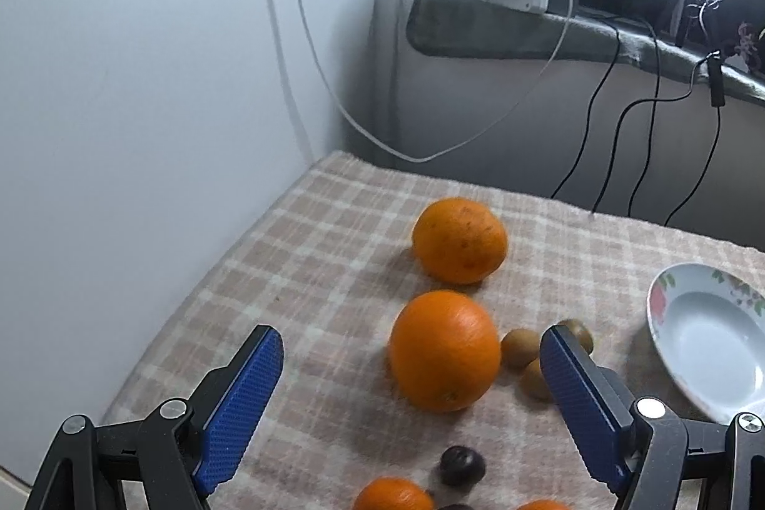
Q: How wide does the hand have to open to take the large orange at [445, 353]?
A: Looks like 61 mm.
